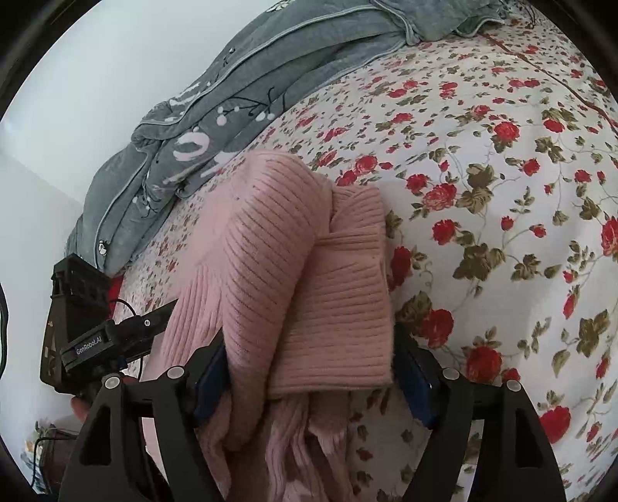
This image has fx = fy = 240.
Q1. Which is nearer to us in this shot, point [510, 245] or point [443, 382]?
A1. point [443, 382]

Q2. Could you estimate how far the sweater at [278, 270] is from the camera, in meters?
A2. 0.087

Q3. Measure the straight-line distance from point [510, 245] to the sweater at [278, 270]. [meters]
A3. 0.108

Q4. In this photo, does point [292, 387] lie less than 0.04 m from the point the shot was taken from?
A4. No.

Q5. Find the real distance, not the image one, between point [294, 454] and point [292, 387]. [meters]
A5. 0.041

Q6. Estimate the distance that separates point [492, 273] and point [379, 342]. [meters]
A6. 0.063

